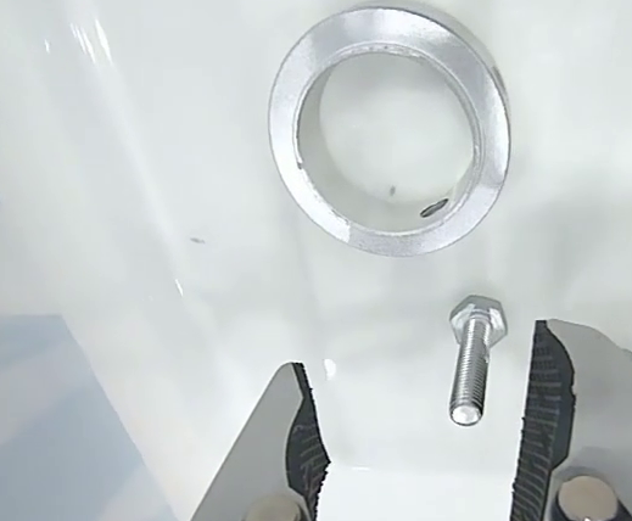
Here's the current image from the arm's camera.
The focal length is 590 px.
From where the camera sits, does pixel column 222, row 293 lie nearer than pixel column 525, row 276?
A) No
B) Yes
A
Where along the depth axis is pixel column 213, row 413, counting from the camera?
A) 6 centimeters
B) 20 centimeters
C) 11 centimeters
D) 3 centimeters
B
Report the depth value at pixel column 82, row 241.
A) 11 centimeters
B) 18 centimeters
B
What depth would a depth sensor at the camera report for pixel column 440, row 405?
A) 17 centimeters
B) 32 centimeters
A
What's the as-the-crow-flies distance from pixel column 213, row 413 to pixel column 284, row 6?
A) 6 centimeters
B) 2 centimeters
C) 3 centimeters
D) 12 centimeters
D
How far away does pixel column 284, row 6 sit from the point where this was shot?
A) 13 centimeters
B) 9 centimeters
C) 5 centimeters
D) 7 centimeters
A
